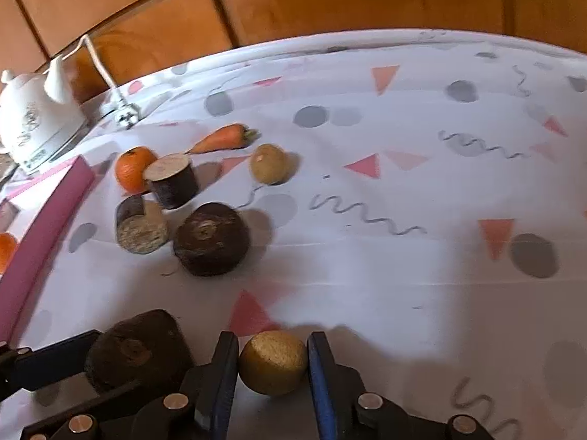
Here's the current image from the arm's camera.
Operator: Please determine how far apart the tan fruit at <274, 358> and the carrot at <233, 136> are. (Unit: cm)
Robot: Around 18.9cm.
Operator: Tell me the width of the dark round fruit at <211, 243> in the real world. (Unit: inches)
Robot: Approximately 1.6in.
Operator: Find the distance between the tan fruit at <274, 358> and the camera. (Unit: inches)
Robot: Estimated at 4.3in.
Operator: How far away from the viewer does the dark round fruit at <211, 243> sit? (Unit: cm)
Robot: Somewhere near 15.8cm.
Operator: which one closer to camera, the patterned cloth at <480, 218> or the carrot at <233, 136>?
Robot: Closer: the patterned cloth
